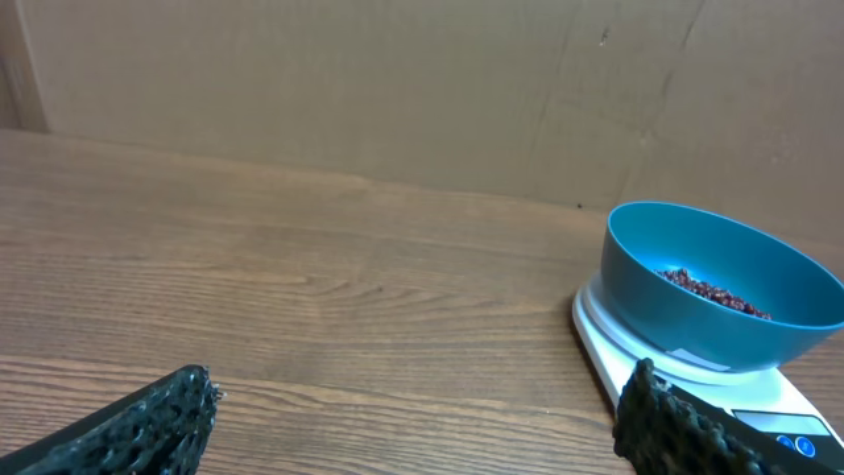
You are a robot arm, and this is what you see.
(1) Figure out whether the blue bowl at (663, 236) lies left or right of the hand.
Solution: Right
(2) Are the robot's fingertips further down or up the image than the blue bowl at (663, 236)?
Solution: Down
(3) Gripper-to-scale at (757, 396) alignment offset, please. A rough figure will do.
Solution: 25 centimeters right, 17 centimeters down
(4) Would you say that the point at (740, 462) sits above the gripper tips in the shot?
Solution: No
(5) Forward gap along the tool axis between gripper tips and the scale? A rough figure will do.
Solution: About 16 centimeters
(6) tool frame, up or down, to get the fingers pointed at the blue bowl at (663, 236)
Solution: Down
